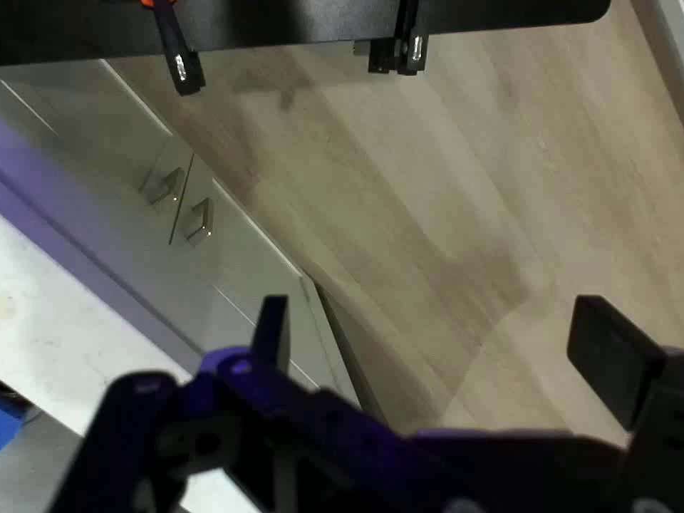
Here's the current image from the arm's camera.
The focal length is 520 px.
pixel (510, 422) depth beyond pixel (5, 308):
150.3 centimetres
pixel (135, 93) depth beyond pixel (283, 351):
101.9 centimetres
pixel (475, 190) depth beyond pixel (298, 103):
19.4 centimetres
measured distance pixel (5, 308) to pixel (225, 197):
86.2 centimetres
